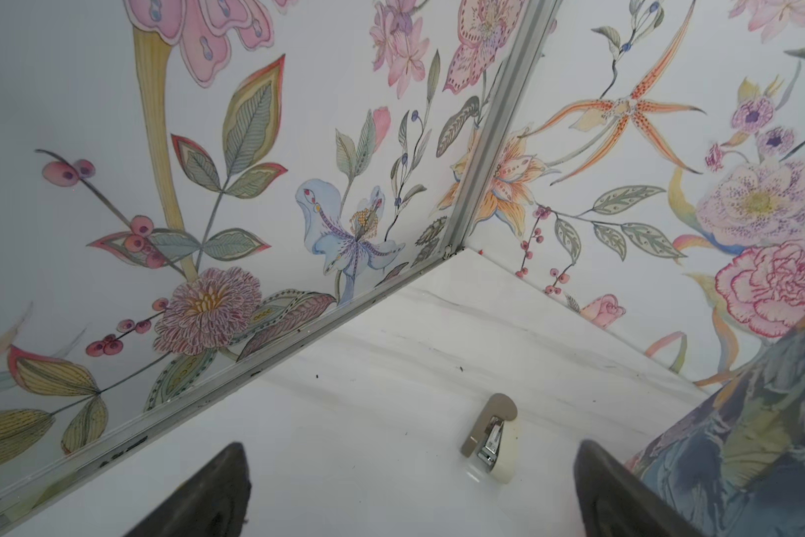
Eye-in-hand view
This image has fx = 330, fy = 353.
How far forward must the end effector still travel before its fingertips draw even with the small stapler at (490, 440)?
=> 12.7 cm
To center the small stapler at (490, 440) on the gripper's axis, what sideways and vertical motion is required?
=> Right by 6.7 cm, down by 15.3 cm
